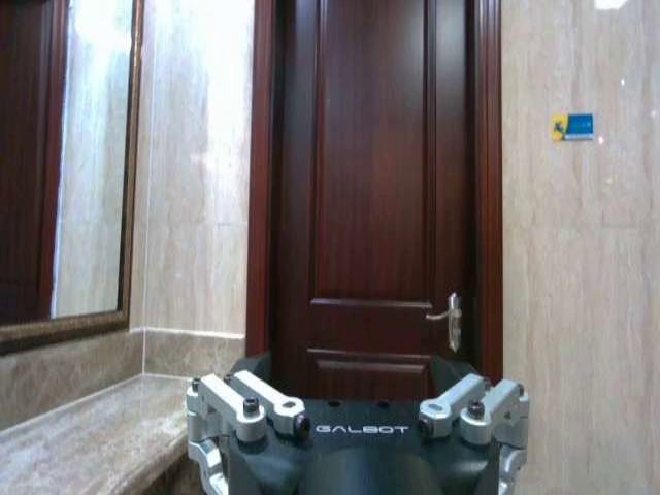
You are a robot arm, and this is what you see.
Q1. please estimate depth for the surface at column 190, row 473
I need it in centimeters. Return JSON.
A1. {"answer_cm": 83.2}

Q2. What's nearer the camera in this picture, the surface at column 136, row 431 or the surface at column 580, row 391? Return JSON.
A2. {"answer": "surface at column 136, row 431"}

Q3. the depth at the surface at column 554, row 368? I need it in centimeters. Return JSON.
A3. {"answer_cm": 101.4}

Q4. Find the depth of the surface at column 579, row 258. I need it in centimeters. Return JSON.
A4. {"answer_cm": 102.8}

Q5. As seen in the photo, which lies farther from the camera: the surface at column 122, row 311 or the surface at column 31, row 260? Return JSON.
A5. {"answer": "surface at column 122, row 311"}

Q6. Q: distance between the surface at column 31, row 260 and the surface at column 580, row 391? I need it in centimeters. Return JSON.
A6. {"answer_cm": 147.9}

